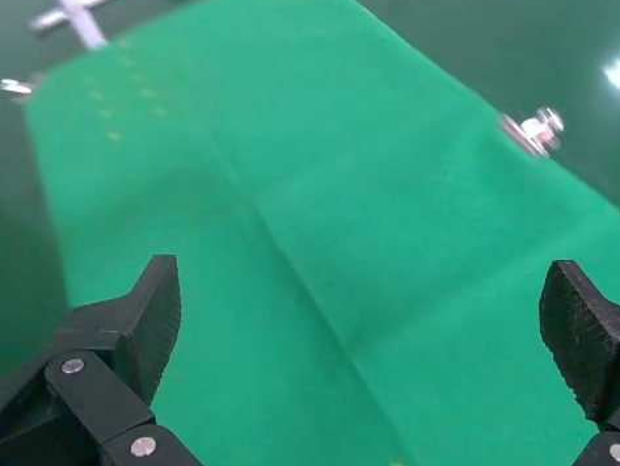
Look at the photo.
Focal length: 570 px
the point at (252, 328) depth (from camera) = 643 millimeters
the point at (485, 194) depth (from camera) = 657 millimeters
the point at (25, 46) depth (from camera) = 2551 millimeters
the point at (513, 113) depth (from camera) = 727 millimeters
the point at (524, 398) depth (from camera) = 506 millimeters
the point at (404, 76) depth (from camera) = 828 millimeters
